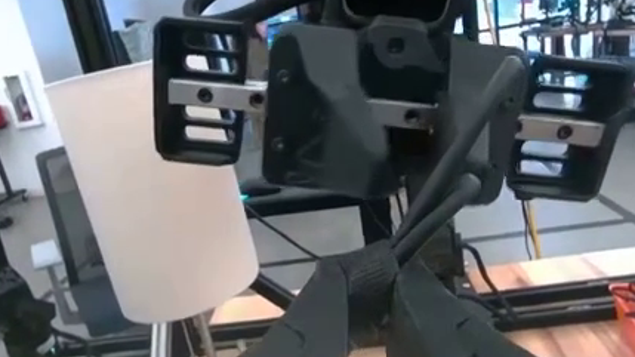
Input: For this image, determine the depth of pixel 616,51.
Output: 480.3 cm
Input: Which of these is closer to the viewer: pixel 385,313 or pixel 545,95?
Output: pixel 385,313
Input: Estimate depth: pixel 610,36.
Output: 479.0 cm
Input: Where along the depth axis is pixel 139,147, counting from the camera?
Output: 42.1 cm
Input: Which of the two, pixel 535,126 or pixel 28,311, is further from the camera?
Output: pixel 28,311
